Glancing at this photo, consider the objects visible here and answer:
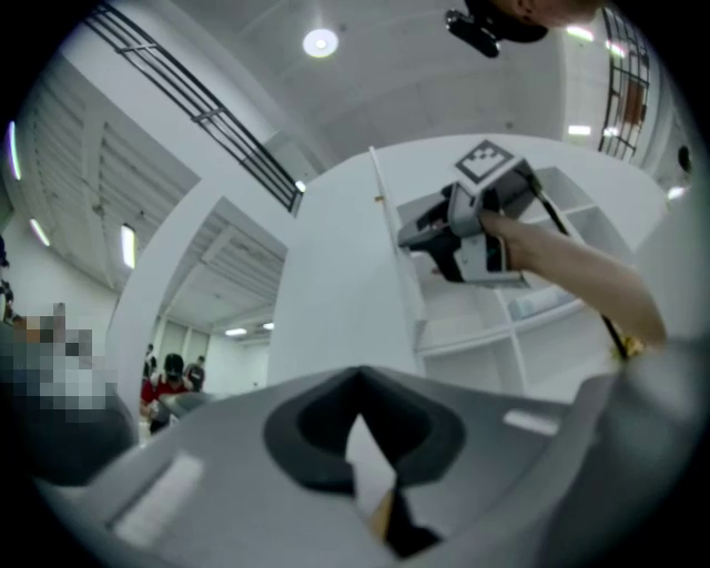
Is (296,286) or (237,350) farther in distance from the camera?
(237,350)

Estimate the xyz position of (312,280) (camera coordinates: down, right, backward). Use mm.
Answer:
(-32, -315, -1151)

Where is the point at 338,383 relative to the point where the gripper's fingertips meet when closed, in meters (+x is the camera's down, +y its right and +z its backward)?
(0.002, -0.018, 0.024)

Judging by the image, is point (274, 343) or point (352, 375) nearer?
point (352, 375)

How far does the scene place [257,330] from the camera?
4241mm

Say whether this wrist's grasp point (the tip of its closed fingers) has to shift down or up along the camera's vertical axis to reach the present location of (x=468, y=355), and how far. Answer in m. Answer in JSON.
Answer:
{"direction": "down", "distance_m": 0.216}

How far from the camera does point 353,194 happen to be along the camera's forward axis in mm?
1445

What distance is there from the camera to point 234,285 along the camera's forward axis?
249.4cm

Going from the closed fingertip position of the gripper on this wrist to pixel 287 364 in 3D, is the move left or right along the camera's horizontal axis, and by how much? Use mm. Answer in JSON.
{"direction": "left", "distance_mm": 434}

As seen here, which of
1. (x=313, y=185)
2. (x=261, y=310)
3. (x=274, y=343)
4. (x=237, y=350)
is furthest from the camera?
(x=237, y=350)

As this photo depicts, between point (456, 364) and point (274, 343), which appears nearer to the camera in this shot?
point (456, 364)

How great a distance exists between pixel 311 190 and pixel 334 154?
2749 mm

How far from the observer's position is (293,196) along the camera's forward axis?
2.122 meters

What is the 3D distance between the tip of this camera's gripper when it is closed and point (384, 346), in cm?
64.9

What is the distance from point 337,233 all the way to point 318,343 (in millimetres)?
814

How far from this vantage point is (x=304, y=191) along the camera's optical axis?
7.057 feet

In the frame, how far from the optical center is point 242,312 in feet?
11.655

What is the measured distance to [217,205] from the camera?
104.5cm

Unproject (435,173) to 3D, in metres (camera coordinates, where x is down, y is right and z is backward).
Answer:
(-0.859, 0.604, -1.083)

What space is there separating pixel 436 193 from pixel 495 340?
621mm

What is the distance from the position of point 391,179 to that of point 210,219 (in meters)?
1.800

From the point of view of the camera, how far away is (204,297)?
276.2 centimetres

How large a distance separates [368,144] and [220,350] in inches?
300.75

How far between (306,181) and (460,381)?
4399 millimetres

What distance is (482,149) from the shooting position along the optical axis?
12.4 cm

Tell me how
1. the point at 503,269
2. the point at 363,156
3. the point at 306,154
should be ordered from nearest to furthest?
the point at 503,269 < the point at 363,156 < the point at 306,154

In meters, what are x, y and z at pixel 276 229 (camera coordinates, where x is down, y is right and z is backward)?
(-0.541, -0.780, -1.491)
